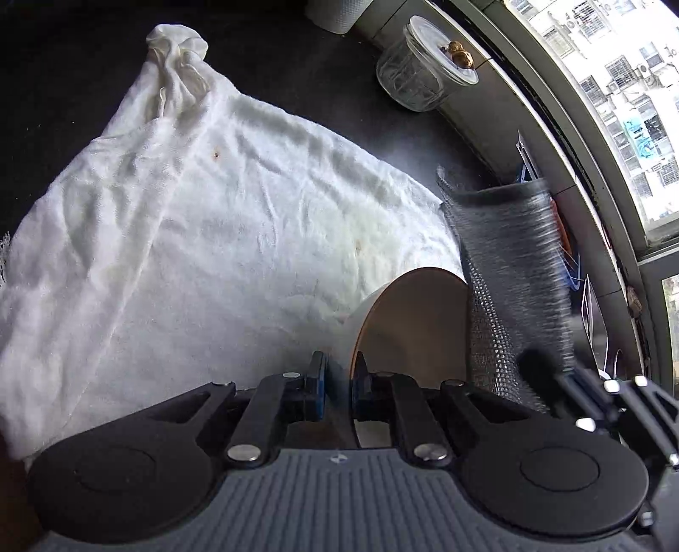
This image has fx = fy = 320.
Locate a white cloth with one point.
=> (204, 221)
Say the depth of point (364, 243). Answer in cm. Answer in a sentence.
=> I'd estimate 22.8 cm.
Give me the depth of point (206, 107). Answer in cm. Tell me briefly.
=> 17.1 cm from the camera.
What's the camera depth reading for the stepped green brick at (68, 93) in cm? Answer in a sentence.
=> The camera can't see the stepped green brick from here.
